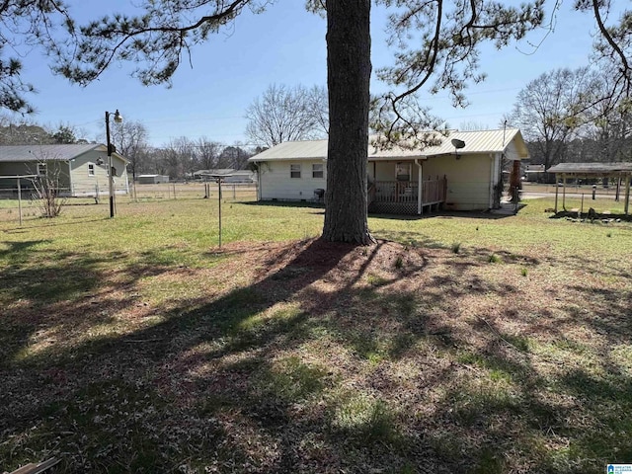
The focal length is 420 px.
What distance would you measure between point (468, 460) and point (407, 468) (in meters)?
0.33

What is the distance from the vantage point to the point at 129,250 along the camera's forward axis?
793 cm

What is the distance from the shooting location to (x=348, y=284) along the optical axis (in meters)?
5.27

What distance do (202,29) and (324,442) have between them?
8.48m

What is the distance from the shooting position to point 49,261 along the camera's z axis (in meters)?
7.12

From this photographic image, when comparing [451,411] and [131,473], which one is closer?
[131,473]

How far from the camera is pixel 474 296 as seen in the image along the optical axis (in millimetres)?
4848

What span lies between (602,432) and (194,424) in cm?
233

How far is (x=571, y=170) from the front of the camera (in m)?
18.1

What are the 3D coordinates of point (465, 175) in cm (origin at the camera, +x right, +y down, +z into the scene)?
(631, -260, 1784)

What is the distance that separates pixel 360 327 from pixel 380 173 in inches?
632

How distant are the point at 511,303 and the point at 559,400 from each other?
2.01m

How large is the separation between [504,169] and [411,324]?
60.1 ft

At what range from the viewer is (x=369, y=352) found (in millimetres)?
3436

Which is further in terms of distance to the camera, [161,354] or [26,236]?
[26,236]

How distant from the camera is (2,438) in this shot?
2316 millimetres

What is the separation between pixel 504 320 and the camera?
4137 millimetres

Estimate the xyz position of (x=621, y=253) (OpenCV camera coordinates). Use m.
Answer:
(5.44, 0.29, 7.54)

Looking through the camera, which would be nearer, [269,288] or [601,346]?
[601,346]

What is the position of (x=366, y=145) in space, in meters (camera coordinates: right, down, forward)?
(0.78, -1.40, 6.50)

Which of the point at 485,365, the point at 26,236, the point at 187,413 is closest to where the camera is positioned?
the point at 187,413

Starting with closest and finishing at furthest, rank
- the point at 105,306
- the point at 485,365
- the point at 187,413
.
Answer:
the point at 187,413 → the point at 485,365 → the point at 105,306

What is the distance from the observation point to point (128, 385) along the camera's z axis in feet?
9.53
